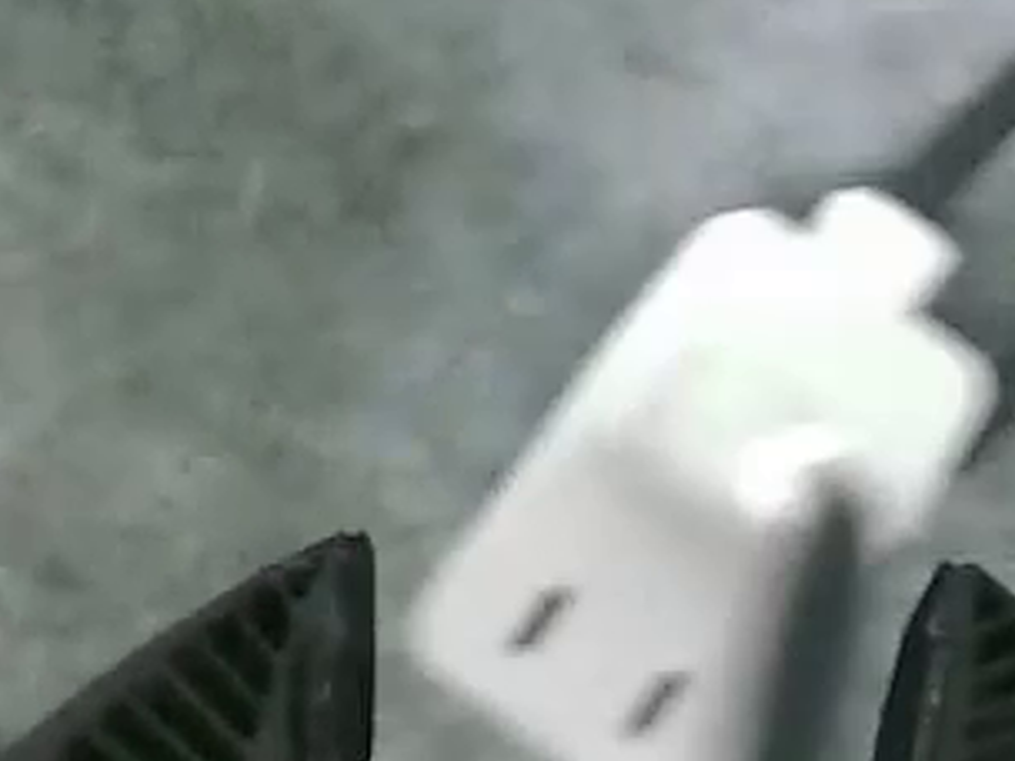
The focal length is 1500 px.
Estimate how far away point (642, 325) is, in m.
0.141
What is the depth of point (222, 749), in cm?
10.3
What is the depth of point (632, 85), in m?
0.145
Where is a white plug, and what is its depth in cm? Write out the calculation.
Position in the image: (602, 615)
Endpoints: (535, 745), (916, 218)
Size in pixels = √((916 − 535)² + (745 − 218)²) = 650 px
Actual size ≈ 6.4 cm
Depth = focal length × actual size / size in pixels = 1500 × 6.4 / 650 = 14.8 cm
